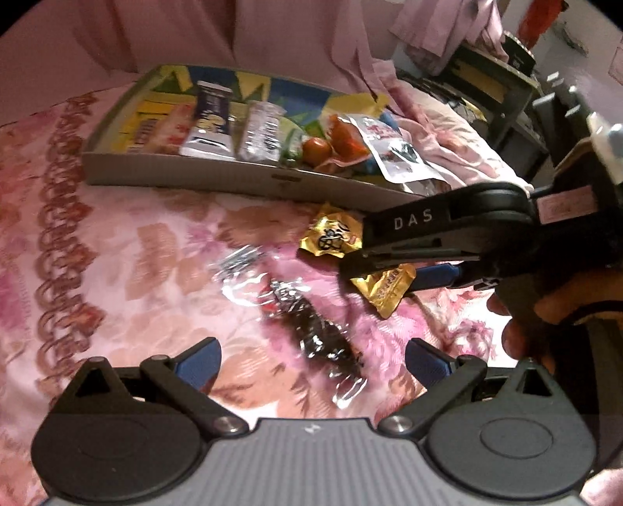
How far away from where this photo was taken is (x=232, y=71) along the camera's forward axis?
343 millimetres

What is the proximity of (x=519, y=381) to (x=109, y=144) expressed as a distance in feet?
1.115

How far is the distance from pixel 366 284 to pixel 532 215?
0.135 metres

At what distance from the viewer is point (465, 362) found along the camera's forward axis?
8.8 centimetres

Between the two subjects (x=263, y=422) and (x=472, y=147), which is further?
(x=472, y=147)

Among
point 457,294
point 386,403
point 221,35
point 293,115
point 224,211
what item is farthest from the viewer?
point 221,35

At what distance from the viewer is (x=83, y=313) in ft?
0.442

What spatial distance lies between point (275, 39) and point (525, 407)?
682 mm

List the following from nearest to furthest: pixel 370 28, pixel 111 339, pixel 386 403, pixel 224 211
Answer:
1. pixel 111 339
2. pixel 386 403
3. pixel 224 211
4. pixel 370 28

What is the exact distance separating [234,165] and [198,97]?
127mm

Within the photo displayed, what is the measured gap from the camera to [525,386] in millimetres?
73

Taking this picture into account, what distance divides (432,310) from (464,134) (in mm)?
434

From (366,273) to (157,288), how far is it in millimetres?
139

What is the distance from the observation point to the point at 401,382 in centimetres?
17.6

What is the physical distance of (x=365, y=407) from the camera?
157 mm

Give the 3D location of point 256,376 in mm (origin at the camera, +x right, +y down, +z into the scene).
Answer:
(-32, 60, 152)

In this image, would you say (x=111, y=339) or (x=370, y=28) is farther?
(x=370, y=28)

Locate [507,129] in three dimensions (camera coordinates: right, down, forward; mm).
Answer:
(619, -449, 687)

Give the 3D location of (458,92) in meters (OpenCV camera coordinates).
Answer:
(0.500, -0.615, 0.762)

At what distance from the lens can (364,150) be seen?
246 millimetres

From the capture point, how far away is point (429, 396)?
7.1cm

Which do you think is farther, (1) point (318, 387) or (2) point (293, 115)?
(2) point (293, 115)

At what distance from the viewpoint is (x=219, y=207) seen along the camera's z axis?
0.730ft
